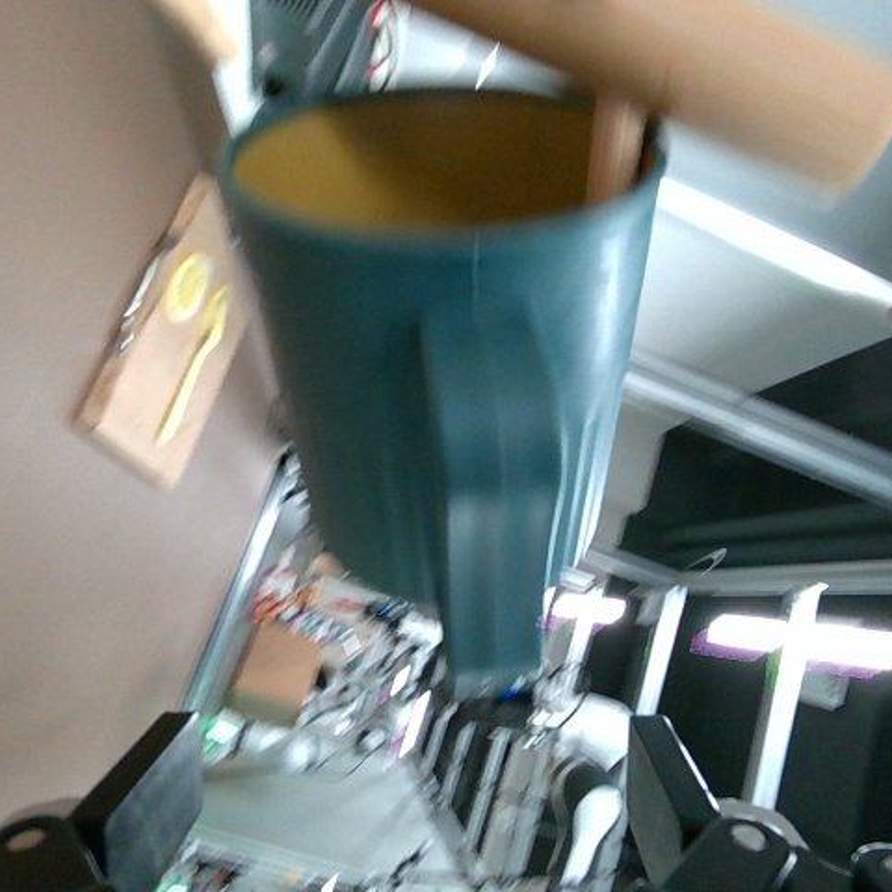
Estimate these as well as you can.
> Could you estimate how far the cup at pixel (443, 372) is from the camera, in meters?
Roughly 0.126 meters.
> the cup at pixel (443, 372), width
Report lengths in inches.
About 2.9 inches, judging by the image.
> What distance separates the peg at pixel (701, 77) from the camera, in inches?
4.7 inches, roughly.
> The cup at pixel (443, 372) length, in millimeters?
I'd put the cup at pixel (443, 372) at 119 millimeters.
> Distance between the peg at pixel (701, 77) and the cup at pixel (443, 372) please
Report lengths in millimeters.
Close to 66 millimeters.
